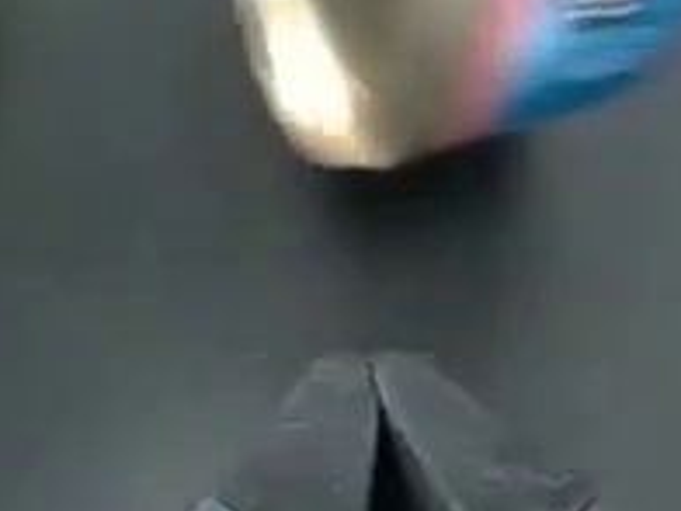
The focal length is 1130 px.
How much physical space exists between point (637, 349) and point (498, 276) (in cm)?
2.5

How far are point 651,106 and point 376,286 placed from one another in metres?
0.063

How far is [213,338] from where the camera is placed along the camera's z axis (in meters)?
0.183

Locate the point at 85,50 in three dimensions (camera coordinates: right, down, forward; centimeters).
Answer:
(-4.6, -3.7, 20.1)

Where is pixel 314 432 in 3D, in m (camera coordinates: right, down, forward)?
(-0.002, 0.013, 0.086)

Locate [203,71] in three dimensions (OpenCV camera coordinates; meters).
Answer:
(-0.025, -0.033, 0.201)

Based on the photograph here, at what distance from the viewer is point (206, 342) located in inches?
7.20

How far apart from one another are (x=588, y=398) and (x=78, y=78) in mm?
104

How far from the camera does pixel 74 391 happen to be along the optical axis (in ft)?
0.584

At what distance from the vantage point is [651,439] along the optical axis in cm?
18.4

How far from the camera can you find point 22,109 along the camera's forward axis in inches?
7.69

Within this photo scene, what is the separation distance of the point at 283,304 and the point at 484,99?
5.4 cm

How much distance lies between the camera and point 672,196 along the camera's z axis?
200mm

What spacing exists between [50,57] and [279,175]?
0.047m

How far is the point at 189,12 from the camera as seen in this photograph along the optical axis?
0.676 ft

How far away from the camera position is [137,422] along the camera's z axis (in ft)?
0.580

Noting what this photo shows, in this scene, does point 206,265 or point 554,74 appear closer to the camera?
point 554,74

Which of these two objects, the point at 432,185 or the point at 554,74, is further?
the point at 432,185

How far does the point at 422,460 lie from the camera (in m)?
0.082

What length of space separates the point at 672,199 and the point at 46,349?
0.361 feet
